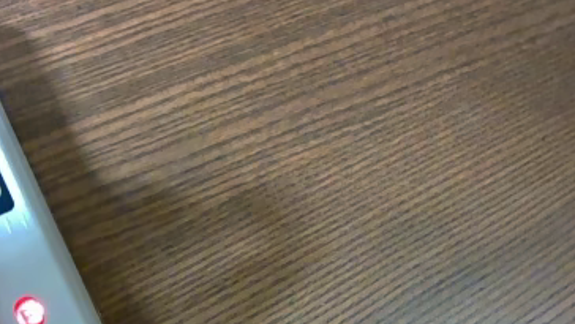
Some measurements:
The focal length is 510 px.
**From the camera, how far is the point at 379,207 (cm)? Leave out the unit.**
15.1

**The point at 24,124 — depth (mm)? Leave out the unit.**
141

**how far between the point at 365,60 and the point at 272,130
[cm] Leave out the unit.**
3.7

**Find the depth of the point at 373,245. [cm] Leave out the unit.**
14.9

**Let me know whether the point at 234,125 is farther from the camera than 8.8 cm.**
Yes.

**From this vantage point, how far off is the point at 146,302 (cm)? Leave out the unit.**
13.7

